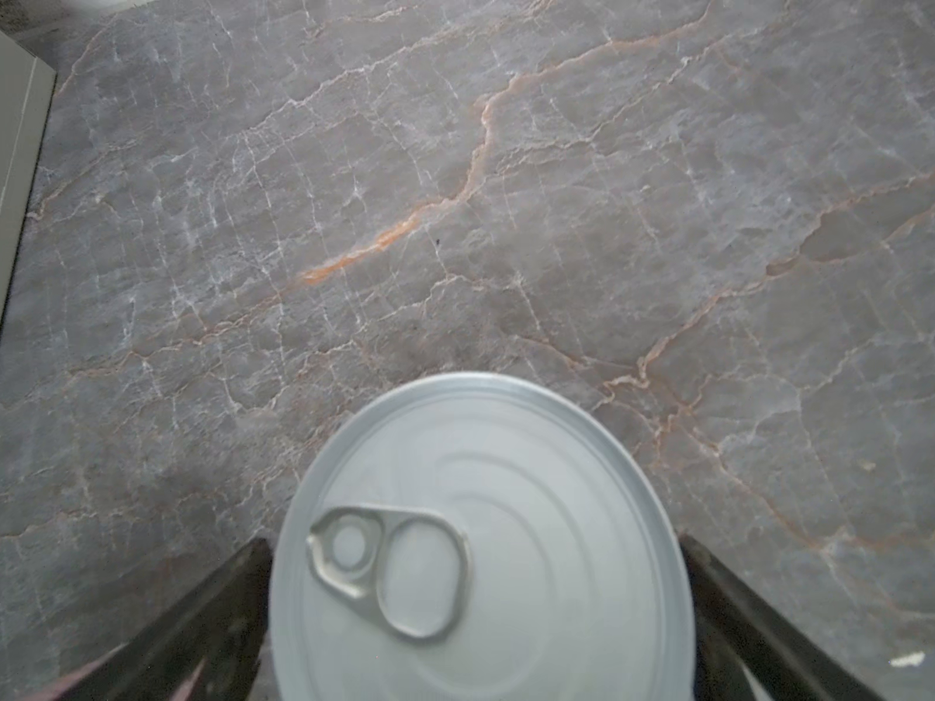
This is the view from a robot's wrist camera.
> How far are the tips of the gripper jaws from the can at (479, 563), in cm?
About 2.4 centimetres
